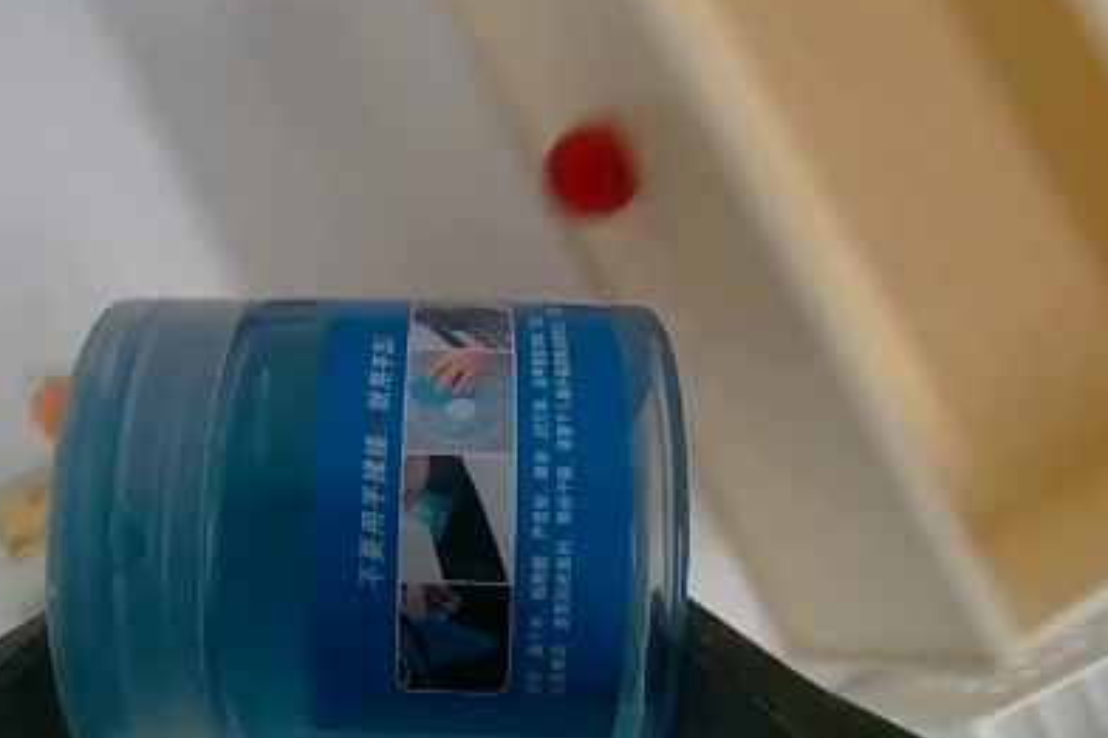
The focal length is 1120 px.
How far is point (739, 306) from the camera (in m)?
0.200
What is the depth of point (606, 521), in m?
0.120
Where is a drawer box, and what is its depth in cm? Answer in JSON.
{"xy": [987, 380], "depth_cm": 26.6}
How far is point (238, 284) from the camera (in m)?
0.410
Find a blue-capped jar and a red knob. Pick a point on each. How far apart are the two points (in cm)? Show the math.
Blue-capped jar: pixel (371, 538), depth ~ 11.8 cm
Red knob: pixel (592, 171), depth ~ 21.6 cm
Difference across the image ~ 7.6 cm
Depth difference = 21.6 - 11.8 = 9.8 cm
Total distance = sqrt(difference across the image**2 + depth difference**2) = sqrt(7.6**2 + 9.8**2) = 12.4 cm
